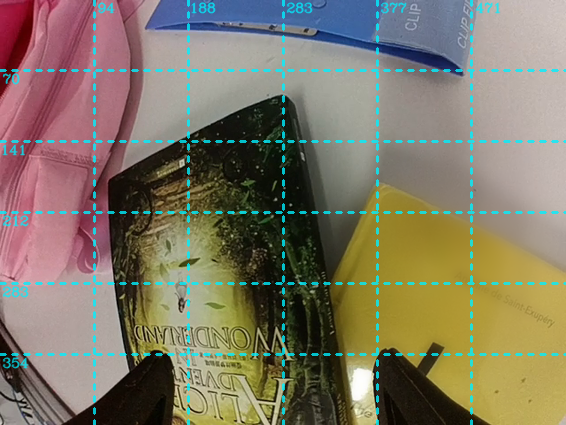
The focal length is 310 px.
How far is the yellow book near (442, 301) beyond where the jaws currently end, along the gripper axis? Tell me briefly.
2.3 centimetres.

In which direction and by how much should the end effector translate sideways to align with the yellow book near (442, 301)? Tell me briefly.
Approximately 6.8 centimetres right.

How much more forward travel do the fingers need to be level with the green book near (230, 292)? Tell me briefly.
4.9 centimetres in the pointing direction.

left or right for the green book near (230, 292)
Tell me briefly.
Hmm, left.

